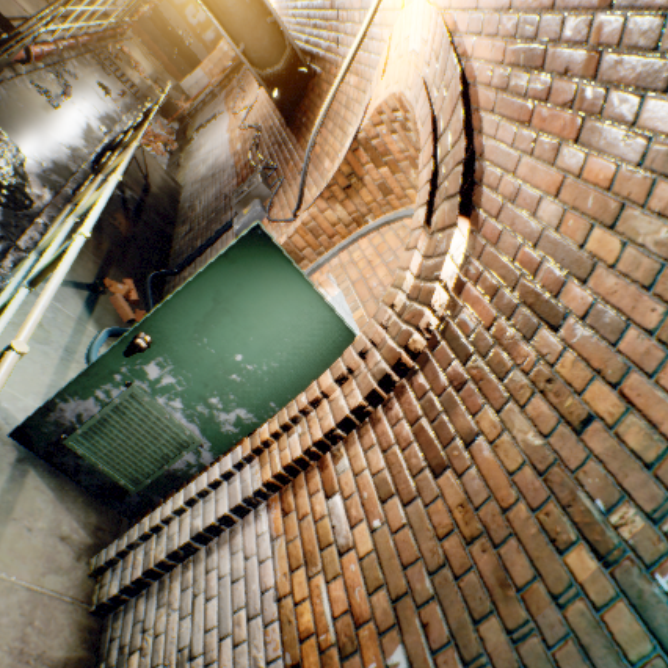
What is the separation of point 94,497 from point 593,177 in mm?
3506

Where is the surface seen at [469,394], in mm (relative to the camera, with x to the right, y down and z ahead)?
(554, 250, 2013)

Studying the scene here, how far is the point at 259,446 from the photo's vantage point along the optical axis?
109 inches

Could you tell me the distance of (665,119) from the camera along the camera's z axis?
1.34 meters

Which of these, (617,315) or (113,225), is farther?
(113,225)

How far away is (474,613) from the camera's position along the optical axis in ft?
5.14

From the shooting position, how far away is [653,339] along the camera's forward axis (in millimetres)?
1337

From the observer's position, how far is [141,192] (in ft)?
27.1

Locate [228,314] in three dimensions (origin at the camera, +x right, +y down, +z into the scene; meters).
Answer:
(-0.63, -0.11, 3.02)

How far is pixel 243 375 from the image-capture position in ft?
10.5

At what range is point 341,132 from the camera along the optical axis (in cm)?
470

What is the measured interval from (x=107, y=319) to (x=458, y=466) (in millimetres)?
4205

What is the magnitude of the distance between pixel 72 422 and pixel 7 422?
46 centimetres

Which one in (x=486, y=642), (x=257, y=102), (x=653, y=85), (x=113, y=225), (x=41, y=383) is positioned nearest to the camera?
(x=653, y=85)

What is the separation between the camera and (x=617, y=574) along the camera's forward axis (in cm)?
127

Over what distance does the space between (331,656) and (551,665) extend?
867mm

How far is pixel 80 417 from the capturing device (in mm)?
3219

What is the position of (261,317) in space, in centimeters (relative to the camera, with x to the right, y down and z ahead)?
(-43, -9, 305)

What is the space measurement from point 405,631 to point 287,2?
891 centimetres

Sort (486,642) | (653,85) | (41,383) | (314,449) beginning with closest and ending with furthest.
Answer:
(653,85)
(486,642)
(314,449)
(41,383)

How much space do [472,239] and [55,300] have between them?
3855 mm

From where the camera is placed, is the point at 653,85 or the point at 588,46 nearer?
the point at 653,85

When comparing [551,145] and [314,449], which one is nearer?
[551,145]
